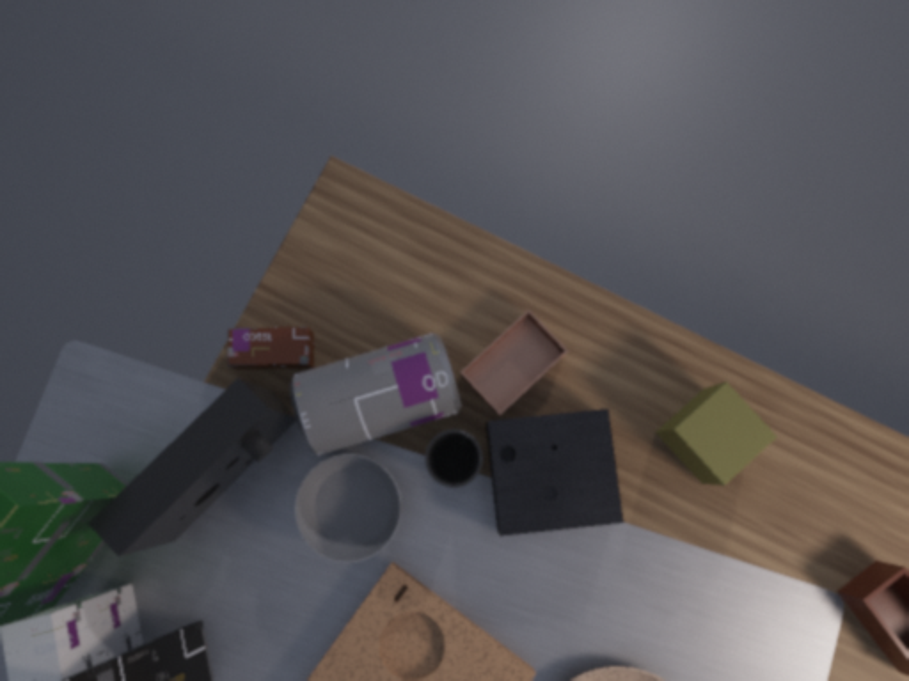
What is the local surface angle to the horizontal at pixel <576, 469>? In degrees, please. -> 0
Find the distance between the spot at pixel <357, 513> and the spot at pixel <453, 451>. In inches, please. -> 4
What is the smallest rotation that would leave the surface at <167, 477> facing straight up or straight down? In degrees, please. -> 0
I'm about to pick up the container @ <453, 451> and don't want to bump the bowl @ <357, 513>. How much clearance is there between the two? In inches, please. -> 1
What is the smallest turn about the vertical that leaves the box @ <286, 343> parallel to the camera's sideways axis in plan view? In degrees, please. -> 1
